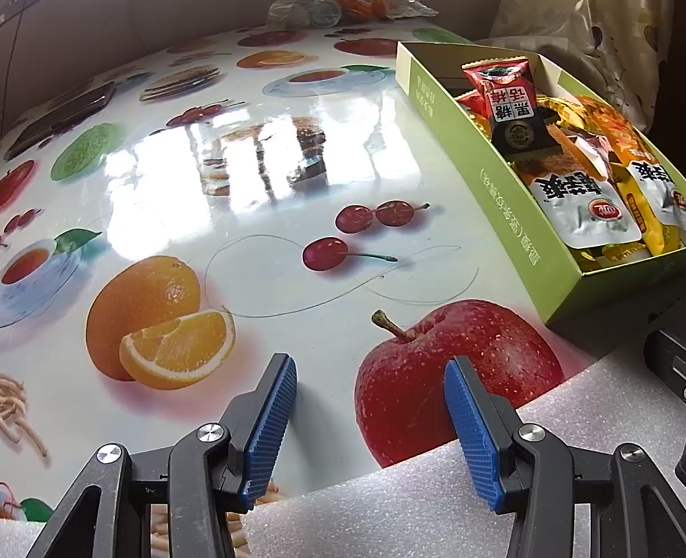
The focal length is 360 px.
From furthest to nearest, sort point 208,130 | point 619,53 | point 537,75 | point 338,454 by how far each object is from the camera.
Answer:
1. point 619,53
2. point 537,75
3. point 208,130
4. point 338,454

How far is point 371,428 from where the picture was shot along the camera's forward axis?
0.378 ft

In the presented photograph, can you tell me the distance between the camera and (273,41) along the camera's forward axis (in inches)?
15.38

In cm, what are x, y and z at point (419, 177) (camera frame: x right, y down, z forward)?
(4.3, -5.7, 19.2)

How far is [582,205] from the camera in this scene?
135 mm

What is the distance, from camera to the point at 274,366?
0.112 meters

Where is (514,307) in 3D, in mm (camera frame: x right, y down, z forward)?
(73, 13, 140)

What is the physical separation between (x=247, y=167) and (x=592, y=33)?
624mm

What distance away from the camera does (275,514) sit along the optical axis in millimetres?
92

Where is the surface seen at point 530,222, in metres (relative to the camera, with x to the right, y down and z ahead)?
(0.077, -0.023, 0.132)

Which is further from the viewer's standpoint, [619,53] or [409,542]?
[619,53]

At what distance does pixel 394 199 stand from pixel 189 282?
110mm

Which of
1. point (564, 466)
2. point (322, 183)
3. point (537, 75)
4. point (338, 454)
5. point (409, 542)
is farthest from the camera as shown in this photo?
point (537, 75)

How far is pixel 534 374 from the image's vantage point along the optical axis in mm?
122

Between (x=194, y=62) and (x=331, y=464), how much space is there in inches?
18.13

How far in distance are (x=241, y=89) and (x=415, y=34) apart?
26.0cm

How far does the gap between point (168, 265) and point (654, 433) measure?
232 mm

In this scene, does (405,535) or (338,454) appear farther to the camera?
(338,454)

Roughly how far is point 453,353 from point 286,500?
0.264 ft

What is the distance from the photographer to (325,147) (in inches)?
8.40

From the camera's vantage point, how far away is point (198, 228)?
0.175 metres

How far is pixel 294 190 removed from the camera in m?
0.189

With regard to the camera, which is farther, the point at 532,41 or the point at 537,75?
the point at 532,41
